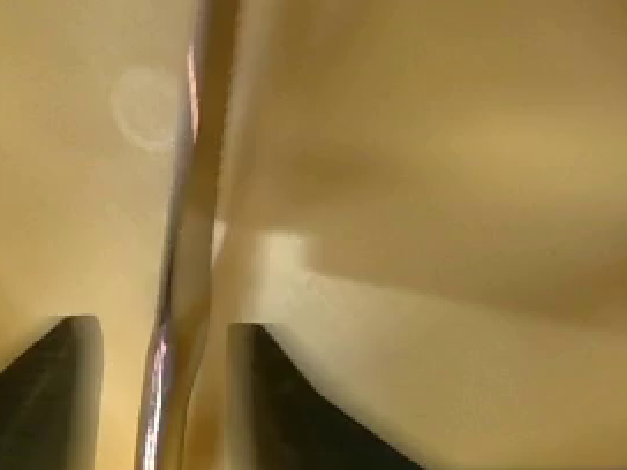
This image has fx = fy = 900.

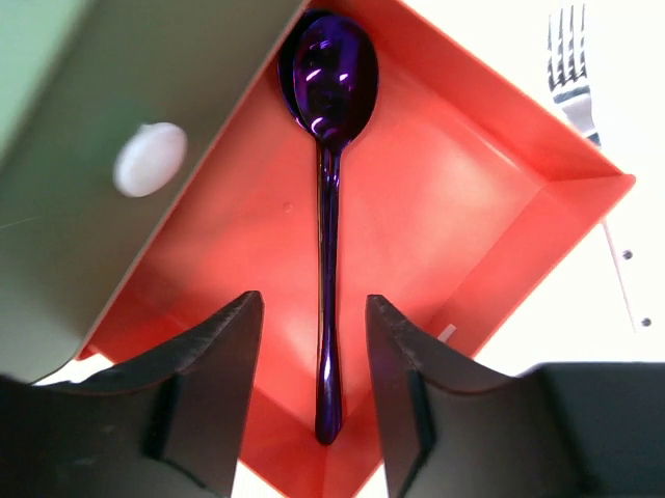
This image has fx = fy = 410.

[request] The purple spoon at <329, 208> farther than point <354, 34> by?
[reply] 1.1 inches
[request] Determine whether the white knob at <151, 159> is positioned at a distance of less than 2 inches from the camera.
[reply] no
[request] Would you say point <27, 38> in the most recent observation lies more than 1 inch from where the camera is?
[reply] yes
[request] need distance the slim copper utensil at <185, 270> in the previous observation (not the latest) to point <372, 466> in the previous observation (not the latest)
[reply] 3.7 inches
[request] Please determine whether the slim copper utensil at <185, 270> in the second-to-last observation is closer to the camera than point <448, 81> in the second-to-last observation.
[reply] no
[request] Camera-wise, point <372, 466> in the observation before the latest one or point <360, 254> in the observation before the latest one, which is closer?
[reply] point <372, 466> in the observation before the latest one
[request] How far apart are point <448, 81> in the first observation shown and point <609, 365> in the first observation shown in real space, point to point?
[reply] 2.2 inches
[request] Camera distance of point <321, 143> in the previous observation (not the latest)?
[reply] 6.2 inches
